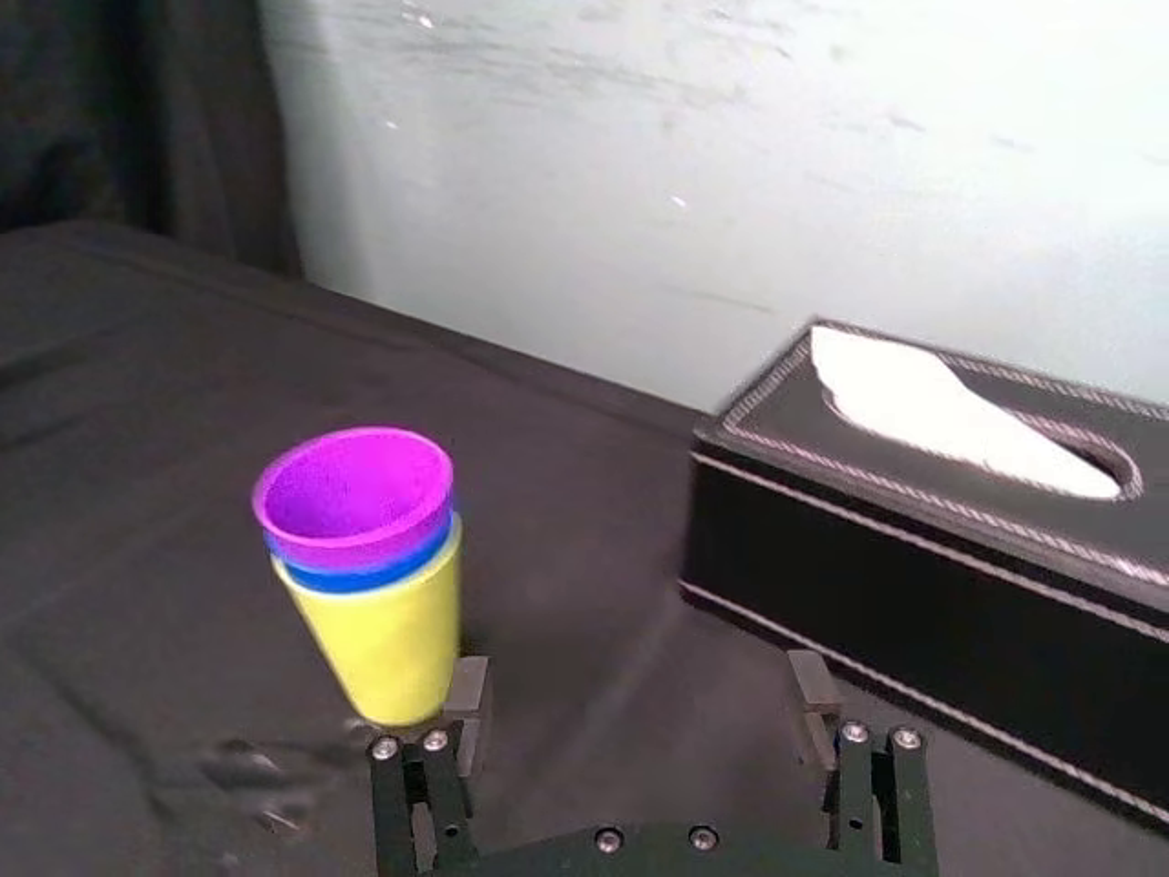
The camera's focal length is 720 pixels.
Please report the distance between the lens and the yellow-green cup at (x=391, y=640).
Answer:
24.9cm
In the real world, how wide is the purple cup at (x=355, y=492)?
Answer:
6.4cm
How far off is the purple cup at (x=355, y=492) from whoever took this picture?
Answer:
27.1cm
